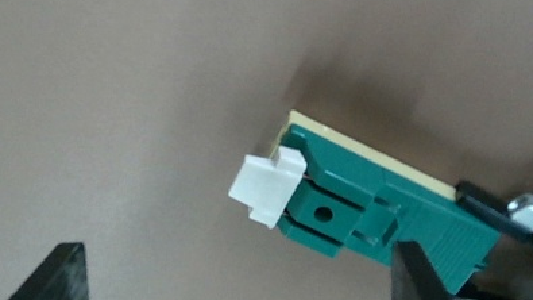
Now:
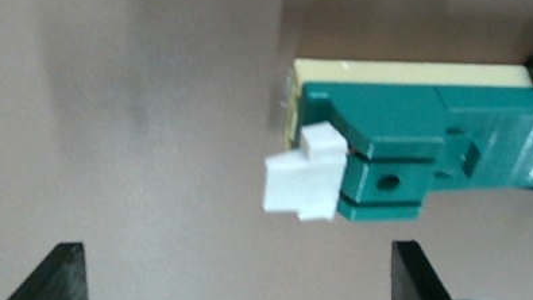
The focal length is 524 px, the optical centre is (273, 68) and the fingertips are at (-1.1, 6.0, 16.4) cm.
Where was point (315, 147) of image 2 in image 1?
[283, 159]
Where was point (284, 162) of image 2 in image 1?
[258, 161]
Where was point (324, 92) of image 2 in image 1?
[303, 134]
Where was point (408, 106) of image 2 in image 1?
[358, 167]
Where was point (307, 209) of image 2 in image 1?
[258, 210]
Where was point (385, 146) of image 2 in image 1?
[331, 180]
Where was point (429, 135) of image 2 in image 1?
[365, 189]
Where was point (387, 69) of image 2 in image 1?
[354, 144]
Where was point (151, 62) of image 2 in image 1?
[194, 68]
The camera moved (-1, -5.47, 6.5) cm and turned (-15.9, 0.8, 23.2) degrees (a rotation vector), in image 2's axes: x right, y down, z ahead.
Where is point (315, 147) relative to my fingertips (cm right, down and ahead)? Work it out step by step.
Match in image 1: (283, 159)
Lens distortion: small
Corrected for the turn = (283, 159) rotated by (15.9, -0.8, -23.2) degrees = (281, 7)
Shift in y = 7 − 147 = -140 px
Pixels from centre = 7 − 68 = -61 px
Depth = (focal length × move down − pixels from centre × move ahead) ÷ shift = (524 × (-5.47) − (-61) × 6.5) ÷ (-140) = (-2866.28 − (-396.5)) ÷ (-140) = -2469.78 ÷ (-140) = 17.6 cm
Right of the camera = (x − centre x) × depth ÷ focal length = (315 − 273) × 17.6 ÷ 524 = 1.4 cm
Down from the camera = (y − centre y) × depth ÷ focal length = (147 − 68) × 17.6 ÷ 524 = 2.7 cm
Offset = (right, down, depth) − fingertips = (1.4, 2.7, 17.6) − (-1.1, 6.0, 16.4) = (2.5, -3.3, 1.2) cm
Between the fingers? no
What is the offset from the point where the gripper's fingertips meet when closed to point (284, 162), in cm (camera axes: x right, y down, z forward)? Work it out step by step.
Match in image 1: (258, 161)
Lens distortion: small
Corrected for the turn = (258, 161) rotated by (15.9, -0.8, -23.2) degrees = (259, 18)
Shift in y = 18 − 162 = -144 px
Pixels from centre = 18 − 68 = -50 px
Depth = (focal length × move down − pixels from centre × move ahead) ÷ shift = (524 × (-5.47) − (-50) × 6.5) ÷ (-144) = (-2866.28 − (-325)) ÷ (-144) = -2541.28 ÷ (-144) = 17.6 cm
Right of the camera = (x − centre x) × depth ÷ focal length = (284 − 273) × 17.6 ÷ 524 = 0.4 cm
Down from the camera = (y − centre y) × depth ÷ focal length = (162 − 68) × 17.6 ÷ 524 = 3.2 cm
Offset = (right, down, depth) − fingertips = (0.4, 3.2, 17.6) − (-1.1, 6.0, 16.4) = (1.5, -2.8, 1.2) cm
Between the fingers? no
